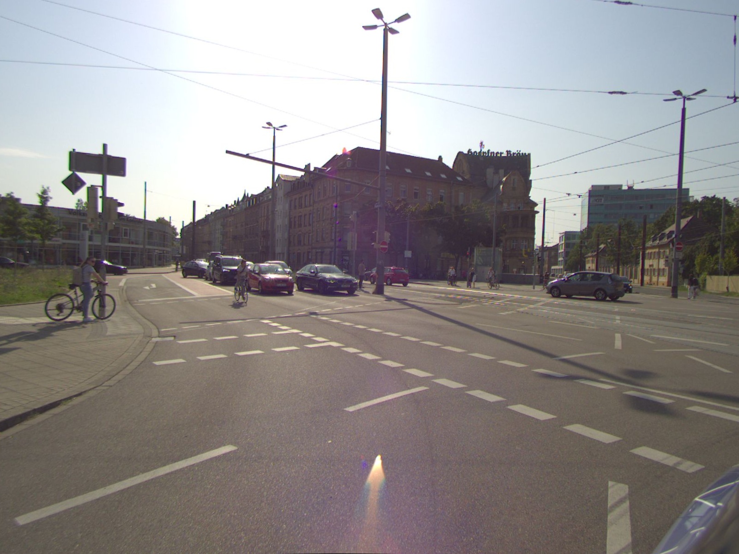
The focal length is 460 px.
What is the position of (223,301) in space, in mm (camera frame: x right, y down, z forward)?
(-5763, 934, 17747)

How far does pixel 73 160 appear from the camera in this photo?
453 inches

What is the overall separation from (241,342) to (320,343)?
1575 millimetres

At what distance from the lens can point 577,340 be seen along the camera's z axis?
33.5 feet

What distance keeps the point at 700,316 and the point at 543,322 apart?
802cm

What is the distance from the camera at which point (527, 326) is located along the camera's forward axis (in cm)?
1238

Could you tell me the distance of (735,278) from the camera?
62.2 m

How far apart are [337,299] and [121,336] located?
11092 mm

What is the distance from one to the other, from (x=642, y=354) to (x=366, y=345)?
5.02 metres

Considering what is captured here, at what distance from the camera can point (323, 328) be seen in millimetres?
11022

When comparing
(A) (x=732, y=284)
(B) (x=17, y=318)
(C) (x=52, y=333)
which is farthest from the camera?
(A) (x=732, y=284)

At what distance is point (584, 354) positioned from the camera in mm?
8448

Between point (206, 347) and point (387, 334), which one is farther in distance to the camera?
point (387, 334)

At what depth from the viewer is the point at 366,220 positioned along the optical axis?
6493 cm

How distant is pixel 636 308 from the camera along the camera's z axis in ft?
68.9

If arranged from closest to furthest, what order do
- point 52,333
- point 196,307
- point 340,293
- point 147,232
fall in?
point 52,333 → point 196,307 → point 340,293 → point 147,232

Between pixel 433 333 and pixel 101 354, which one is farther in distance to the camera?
pixel 433 333

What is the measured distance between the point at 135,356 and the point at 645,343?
33.7ft

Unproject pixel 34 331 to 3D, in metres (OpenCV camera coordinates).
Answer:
(-7.01, 1.10, 9.20)

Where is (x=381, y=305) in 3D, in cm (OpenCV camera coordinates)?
(42, 104, 1718)

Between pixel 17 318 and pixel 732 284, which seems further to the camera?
pixel 732 284

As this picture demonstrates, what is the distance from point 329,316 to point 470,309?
5.60 m

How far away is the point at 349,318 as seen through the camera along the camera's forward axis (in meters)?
13.3
